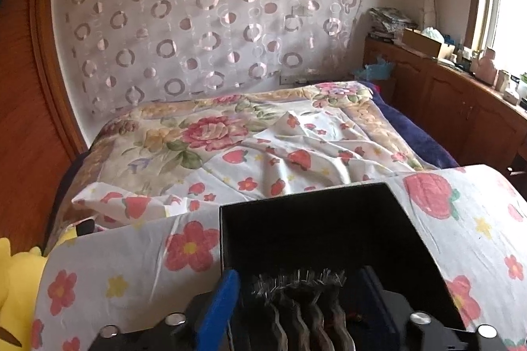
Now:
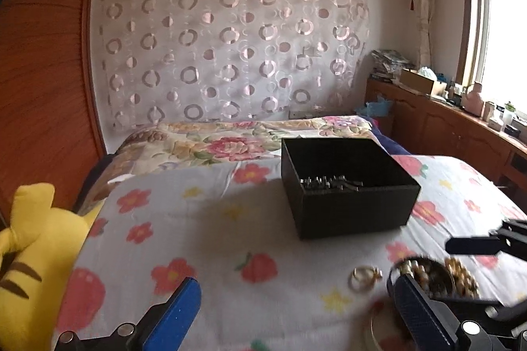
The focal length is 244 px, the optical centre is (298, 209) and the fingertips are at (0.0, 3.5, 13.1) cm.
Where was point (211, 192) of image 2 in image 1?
[137, 286]
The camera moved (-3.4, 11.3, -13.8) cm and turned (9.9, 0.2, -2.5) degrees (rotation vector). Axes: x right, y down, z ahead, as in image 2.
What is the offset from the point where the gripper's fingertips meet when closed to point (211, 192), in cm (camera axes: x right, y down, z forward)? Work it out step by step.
Match in image 1: (137, 286)
Lens distortion: too large to triangulate
Depth by eye ≈ 29.5 cm
Right of the camera ≈ -11.0 cm
Down from the camera ≈ -2.2 cm
Offset = (right, down, depth) - fingertips = (-11.0, -2.2, 29.5) - (0.0, 3.5, 13.1) = (-11.0, -5.7, 16.4) cm
Between the fingers? no
